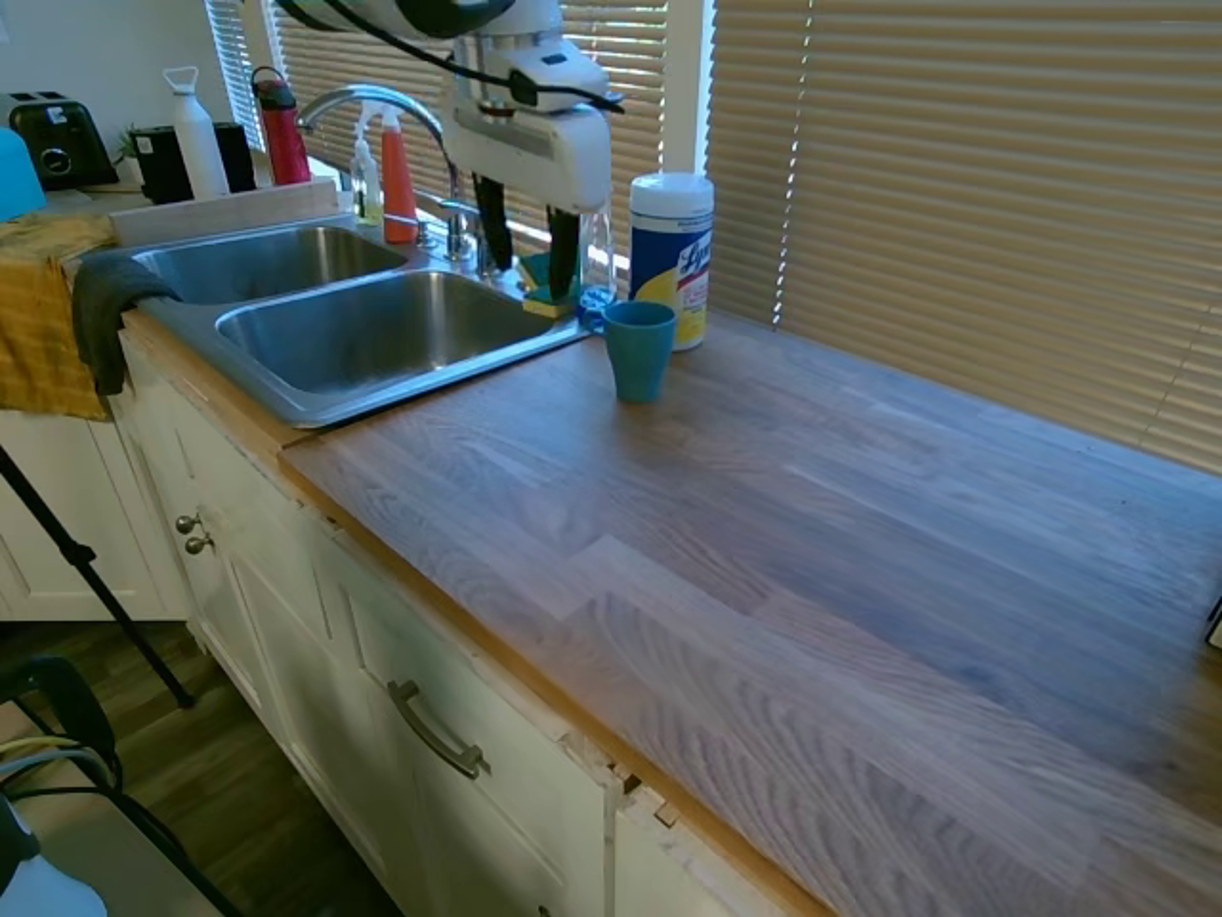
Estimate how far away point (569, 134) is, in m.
0.56
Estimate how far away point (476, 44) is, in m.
0.56
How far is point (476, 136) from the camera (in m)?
0.66
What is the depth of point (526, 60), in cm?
55.7
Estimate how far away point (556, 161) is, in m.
0.59
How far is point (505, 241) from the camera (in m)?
0.73
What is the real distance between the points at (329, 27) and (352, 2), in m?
0.07
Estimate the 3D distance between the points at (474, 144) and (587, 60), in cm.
14.2
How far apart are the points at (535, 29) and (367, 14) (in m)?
0.12
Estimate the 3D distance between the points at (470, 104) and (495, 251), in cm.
13.6
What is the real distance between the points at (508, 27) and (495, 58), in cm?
2.3
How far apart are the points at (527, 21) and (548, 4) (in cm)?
2.3
